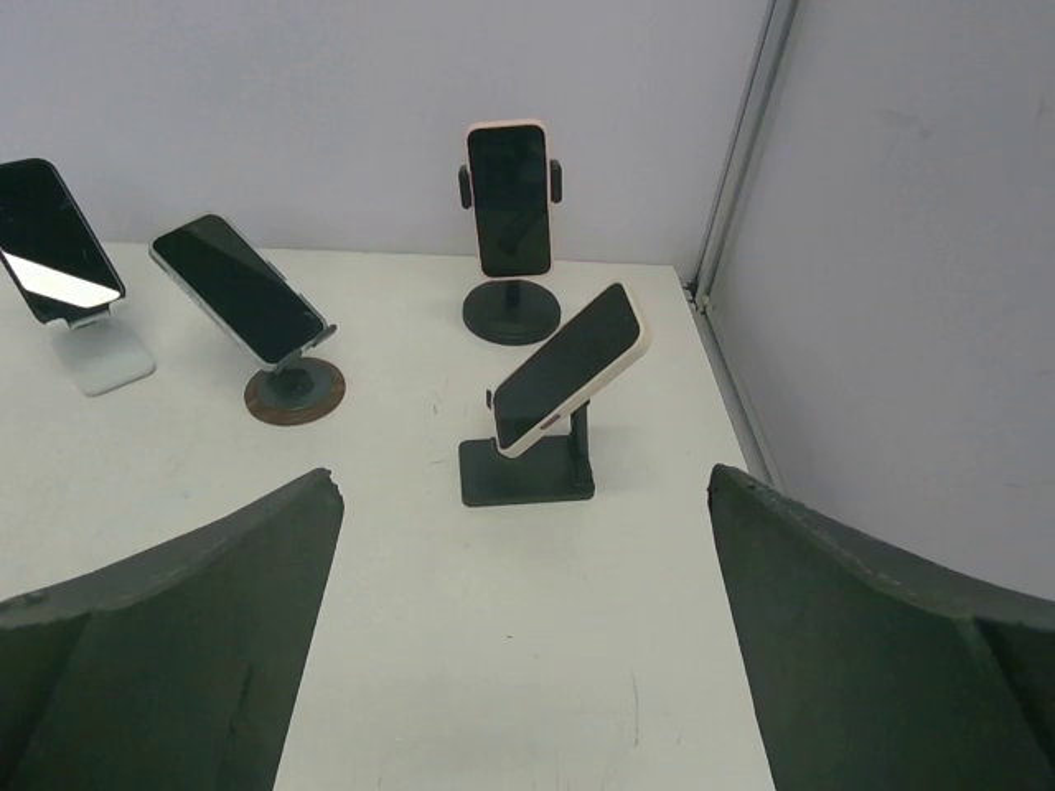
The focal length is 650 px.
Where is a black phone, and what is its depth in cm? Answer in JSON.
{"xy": [506, 149], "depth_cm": 56.6}
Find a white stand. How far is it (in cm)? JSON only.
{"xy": [101, 353], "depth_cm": 64.4}
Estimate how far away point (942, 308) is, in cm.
42.3
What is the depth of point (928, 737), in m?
0.068
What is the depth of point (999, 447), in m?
0.372
